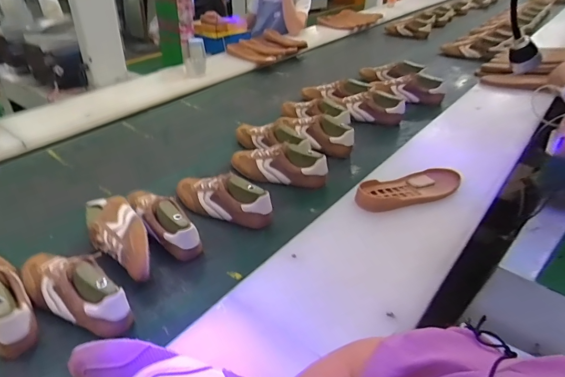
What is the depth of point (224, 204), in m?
0.834
